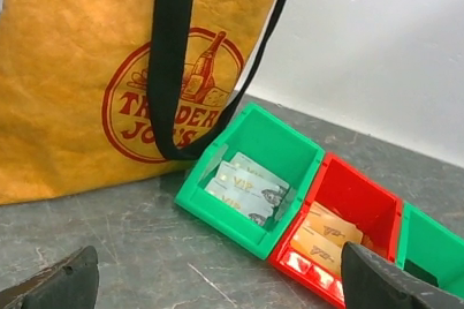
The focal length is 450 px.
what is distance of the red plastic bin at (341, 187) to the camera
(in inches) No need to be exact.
24 inches

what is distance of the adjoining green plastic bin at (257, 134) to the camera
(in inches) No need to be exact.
24 inches

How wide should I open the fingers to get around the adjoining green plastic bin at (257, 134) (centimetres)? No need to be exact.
12 centimetres

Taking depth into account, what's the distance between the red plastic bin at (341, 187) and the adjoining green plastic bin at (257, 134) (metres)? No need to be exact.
0.13 metres

